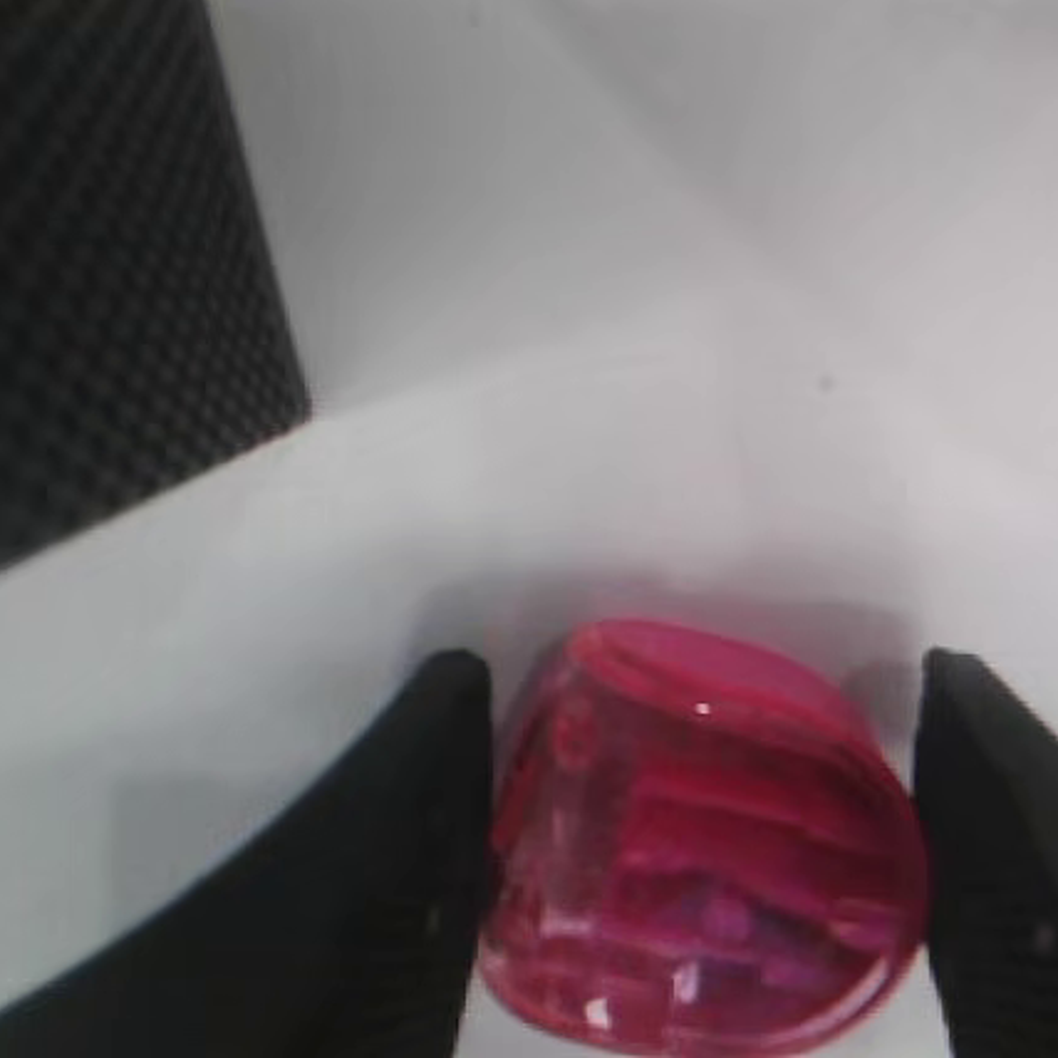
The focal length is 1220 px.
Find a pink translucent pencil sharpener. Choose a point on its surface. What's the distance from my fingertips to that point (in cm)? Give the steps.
Where the fingertips would meet: at (705, 744), depth ≈ 12.0 cm
Pink translucent pencil sharpener: at (712, 848), depth ≈ 10.5 cm
Forward = object depth − fingertip depth = 10.5 − 12.0 = -1.5 cm
Right of the fingertips ≈ 0.0 cm
Down from the fingertips ≈ 0.5 cm
Total distance = √(forward² + right² + down²) = √((-1.5)² + 0.0² + 0.5²) = 1.6 cm
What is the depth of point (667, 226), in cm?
11.8
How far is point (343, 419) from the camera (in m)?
0.12
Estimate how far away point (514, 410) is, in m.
0.12
